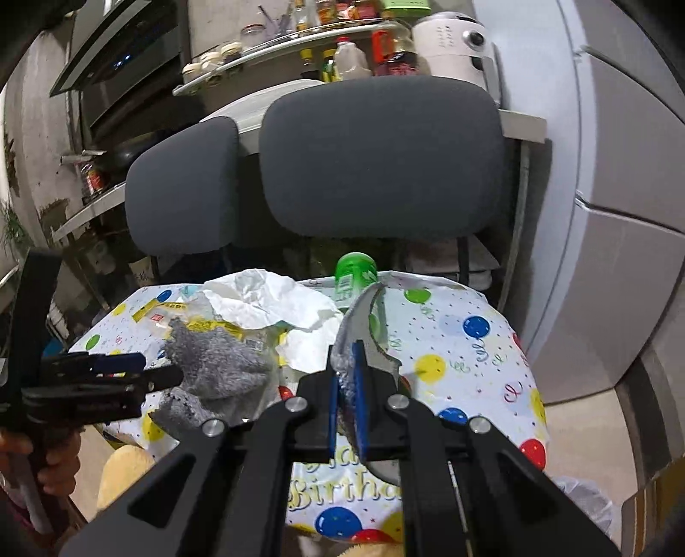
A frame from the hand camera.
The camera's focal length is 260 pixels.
### Of the silvery crinkled foil wrapper near x=364, y=317 and the balloon-print birthday tablecloth near x=471, y=356, is the latter farther from the camera?
Options: Yes | No
Yes

### How far into the scene is the spot at x=187, y=417, counting from the camera?
Options: 20.8 cm | 34.5 cm
20.8 cm

### Depth to the spot at x=536, y=418, please.
Options: 53.9 cm | 18.5 cm | 91.9 cm | 31.6 cm
18.5 cm

### For the log: distance between the balloon-print birthday tablecloth near x=471, y=356 and the silvery crinkled foil wrapper near x=364, y=317?
Options: 19.9 cm | 9.3 cm | 4.4 cm | 42.5 cm
19.9 cm

